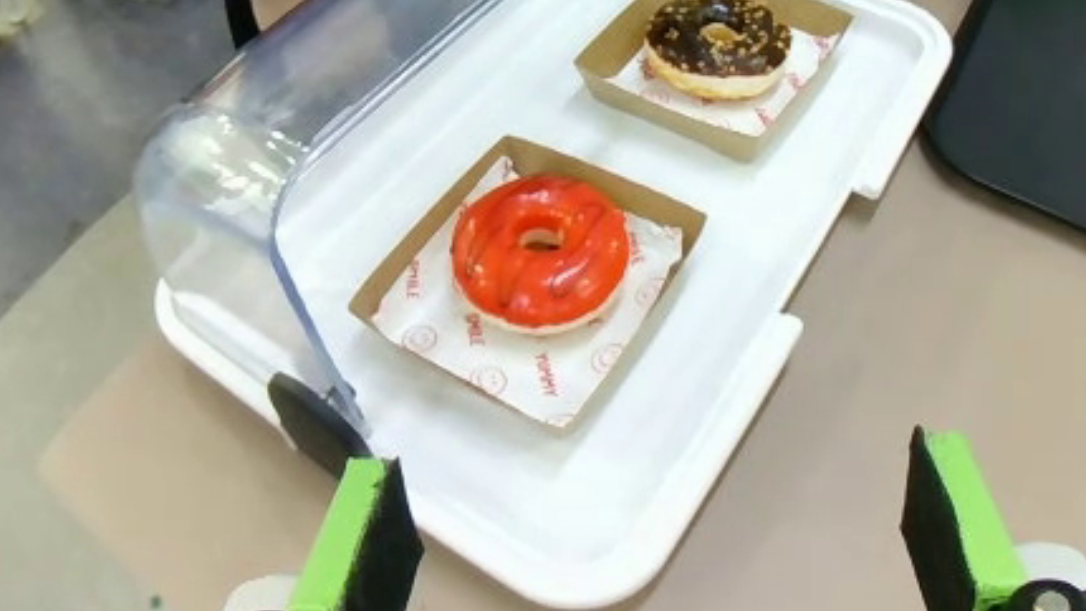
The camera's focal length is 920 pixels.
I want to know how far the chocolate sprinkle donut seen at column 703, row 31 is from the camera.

~57.8 cm

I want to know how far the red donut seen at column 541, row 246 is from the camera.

~46.7 cm

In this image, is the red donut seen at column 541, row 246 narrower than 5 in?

yep

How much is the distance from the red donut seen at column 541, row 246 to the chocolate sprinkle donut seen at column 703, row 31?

~19.7 cm

